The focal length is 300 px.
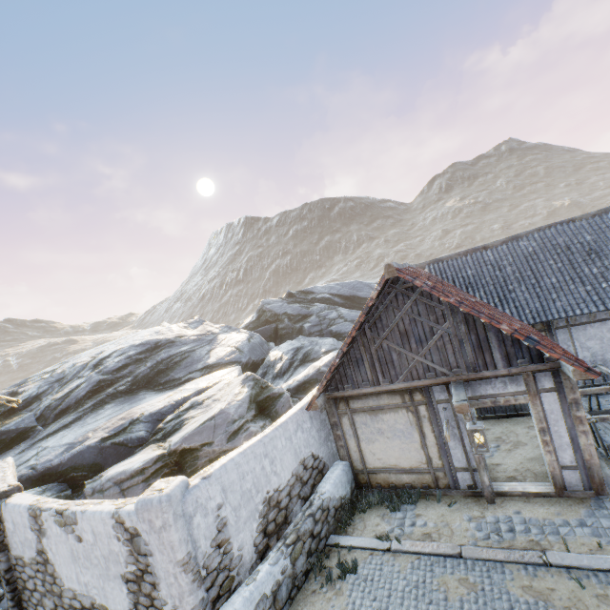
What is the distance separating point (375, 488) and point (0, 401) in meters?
19.7

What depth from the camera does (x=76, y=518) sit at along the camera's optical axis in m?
6.09

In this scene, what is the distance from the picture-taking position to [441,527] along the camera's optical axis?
6891 mm

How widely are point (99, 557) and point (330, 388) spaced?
5923 millimetres

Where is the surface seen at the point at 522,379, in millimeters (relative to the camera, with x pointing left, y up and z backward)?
(-4912, -1687, -6879)

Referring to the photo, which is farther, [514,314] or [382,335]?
[514,314]

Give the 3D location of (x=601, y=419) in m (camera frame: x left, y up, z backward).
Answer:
(-7.25, -2.80, -7.45)

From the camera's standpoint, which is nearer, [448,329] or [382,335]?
[448,329]

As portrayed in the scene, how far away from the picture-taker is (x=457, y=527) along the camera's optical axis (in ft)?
22.2

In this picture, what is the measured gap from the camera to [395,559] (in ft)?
21.1

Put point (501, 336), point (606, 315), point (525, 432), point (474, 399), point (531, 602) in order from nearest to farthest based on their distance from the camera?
point (531, 602) → point (501, 336) → point (474, 399) → point (525, 432) → point (606, 315)

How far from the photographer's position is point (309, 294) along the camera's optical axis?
1167 inches

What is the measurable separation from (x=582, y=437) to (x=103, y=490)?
513 inches

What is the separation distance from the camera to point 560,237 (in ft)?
37.3

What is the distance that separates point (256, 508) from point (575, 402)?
23.6ft

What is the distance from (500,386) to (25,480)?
16.3 metres

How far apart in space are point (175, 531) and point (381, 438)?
5.37 metres

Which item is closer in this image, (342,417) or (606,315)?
(342,417)

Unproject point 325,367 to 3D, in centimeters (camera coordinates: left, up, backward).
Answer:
(-117, -355, -1736)

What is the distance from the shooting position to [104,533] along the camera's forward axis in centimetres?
572

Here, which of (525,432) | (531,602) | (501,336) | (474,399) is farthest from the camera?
(525,432)

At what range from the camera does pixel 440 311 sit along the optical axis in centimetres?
716

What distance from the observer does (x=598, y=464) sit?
650 cm
